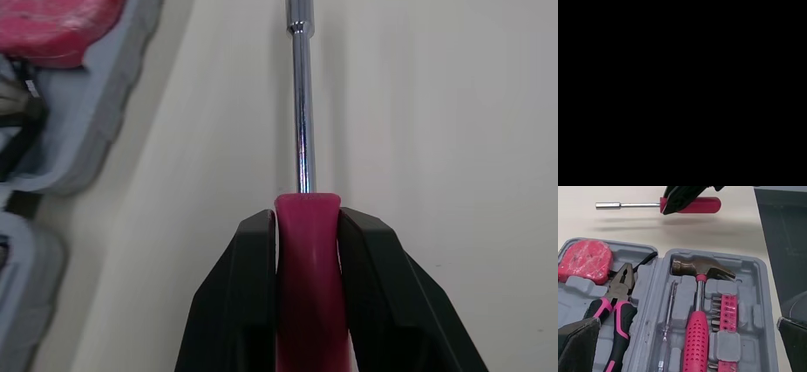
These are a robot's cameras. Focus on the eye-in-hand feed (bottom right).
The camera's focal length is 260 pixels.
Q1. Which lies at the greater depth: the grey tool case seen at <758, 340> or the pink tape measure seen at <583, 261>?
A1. The pink tape measure.

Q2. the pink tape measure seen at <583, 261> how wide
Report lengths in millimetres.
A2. Roughly 58 mm.

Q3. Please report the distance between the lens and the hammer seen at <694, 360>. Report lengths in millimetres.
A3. Roughly 225 mm.

